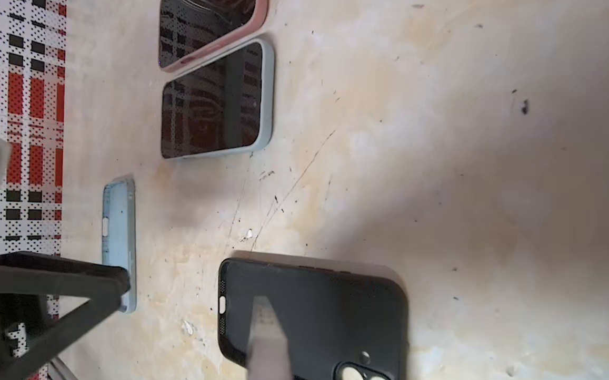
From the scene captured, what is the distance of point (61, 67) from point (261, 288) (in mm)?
651

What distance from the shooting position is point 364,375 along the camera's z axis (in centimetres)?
19.8

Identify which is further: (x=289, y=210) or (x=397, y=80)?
(x=289, y=210)

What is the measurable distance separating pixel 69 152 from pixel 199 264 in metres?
0.41

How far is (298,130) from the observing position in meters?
0.24

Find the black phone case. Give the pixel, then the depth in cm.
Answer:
(335, 310), 21.1 cm

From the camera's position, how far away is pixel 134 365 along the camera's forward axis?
0.38 metres

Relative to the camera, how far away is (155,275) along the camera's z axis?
1.160ft

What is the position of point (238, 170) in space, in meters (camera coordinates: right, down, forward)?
(-0.053, -0.014, 0.277)

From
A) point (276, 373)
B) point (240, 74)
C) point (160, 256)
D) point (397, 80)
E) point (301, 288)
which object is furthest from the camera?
point (160, 256)

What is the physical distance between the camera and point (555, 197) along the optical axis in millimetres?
157

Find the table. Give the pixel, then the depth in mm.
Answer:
(509, 235), 165 mm

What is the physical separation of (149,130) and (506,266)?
1.129ft

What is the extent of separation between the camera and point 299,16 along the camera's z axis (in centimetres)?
24.7

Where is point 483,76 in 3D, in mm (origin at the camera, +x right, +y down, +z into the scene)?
(78, -47, 176)

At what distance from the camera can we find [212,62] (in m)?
0.29

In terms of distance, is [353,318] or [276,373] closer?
[276,373]

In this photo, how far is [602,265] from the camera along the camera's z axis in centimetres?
14.6

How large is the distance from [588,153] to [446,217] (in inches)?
2.17
